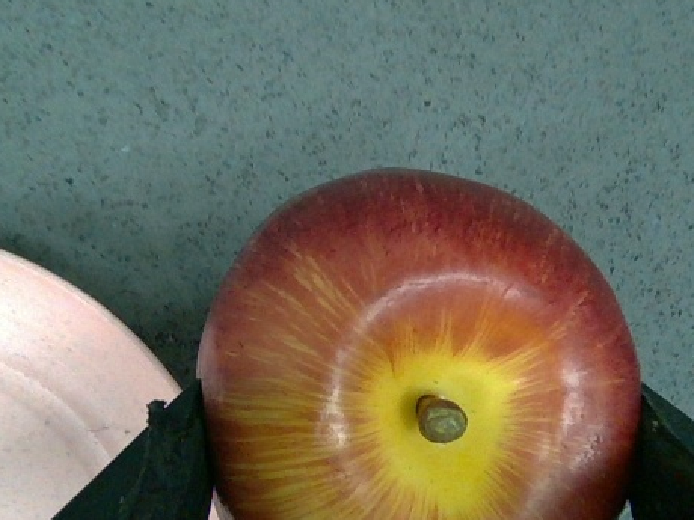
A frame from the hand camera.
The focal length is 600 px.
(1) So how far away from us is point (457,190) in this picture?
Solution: Its depth is about 93 millimeters.
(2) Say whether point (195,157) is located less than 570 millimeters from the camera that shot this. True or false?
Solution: true
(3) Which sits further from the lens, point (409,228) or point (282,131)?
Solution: Point (282,131) is more distant.
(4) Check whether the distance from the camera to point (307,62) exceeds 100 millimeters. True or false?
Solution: true
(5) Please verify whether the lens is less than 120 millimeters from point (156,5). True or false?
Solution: false
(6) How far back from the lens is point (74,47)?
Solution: It's about 231 millimeters away.
